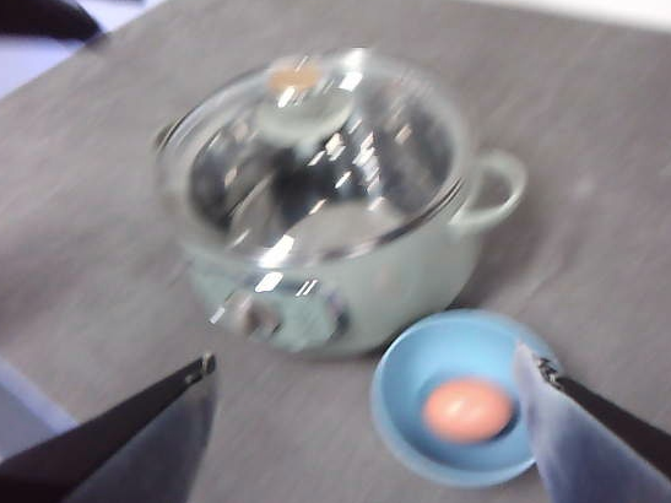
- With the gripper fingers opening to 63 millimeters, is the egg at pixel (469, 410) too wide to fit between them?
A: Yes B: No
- B: No
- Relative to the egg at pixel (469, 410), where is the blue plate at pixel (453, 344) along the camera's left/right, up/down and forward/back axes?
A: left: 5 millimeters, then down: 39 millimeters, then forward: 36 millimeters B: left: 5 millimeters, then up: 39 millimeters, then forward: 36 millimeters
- B: left: 5 millimeters, then up: 39 millimeters, then forward: 36 millimeters
